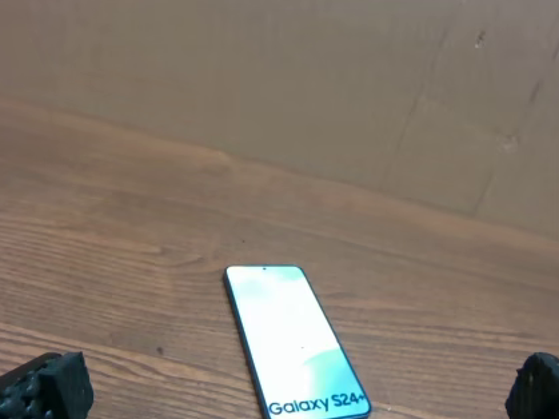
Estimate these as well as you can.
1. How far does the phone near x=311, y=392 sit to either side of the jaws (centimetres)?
My estimate is 1.9 cm to the right.
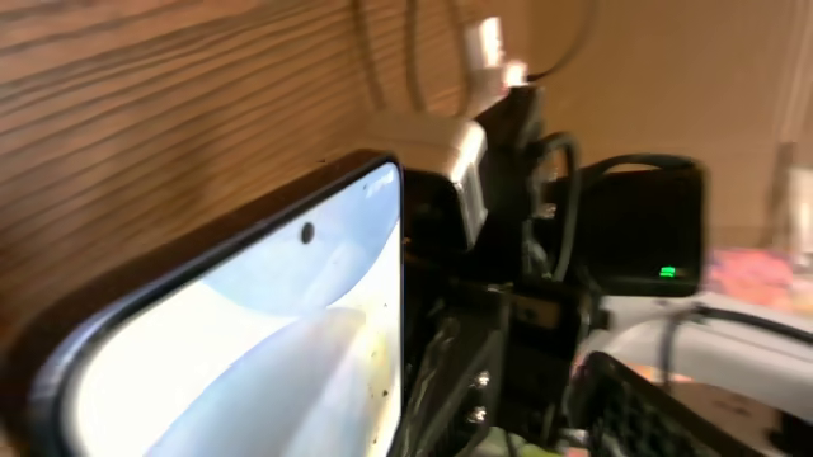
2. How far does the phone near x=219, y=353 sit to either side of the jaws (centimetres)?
My estimate is 2.7 cm to the left.
